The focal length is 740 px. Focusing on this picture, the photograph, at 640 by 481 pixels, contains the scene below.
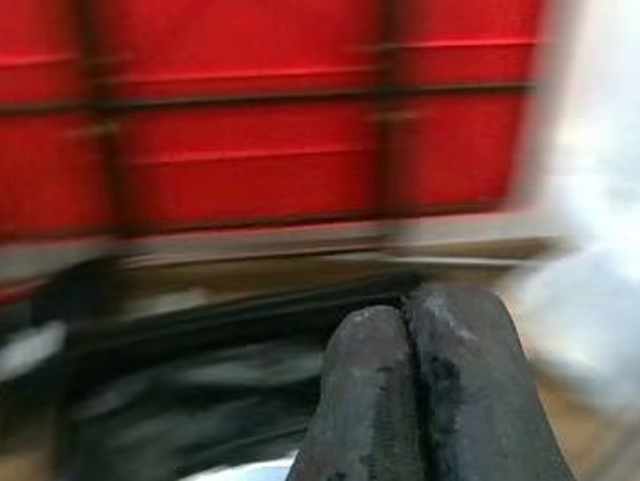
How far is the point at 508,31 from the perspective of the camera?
99.3 cm

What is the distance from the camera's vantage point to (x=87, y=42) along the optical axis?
0.944m

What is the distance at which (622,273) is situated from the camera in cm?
107.1

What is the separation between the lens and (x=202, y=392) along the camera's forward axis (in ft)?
2.877

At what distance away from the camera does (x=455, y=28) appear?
982 millimetres

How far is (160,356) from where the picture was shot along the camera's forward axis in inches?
34.06
